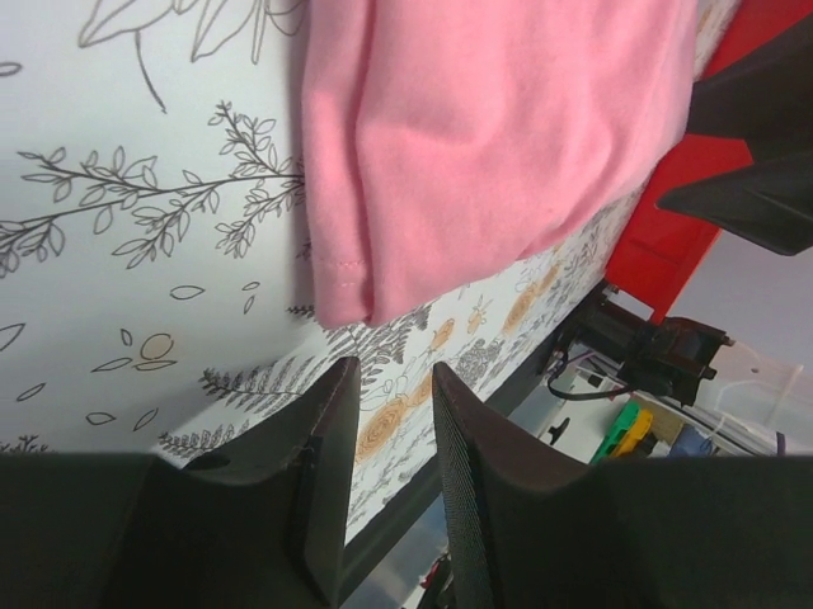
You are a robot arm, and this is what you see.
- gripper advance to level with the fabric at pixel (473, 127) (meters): 0.031
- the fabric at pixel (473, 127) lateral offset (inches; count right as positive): +0.8
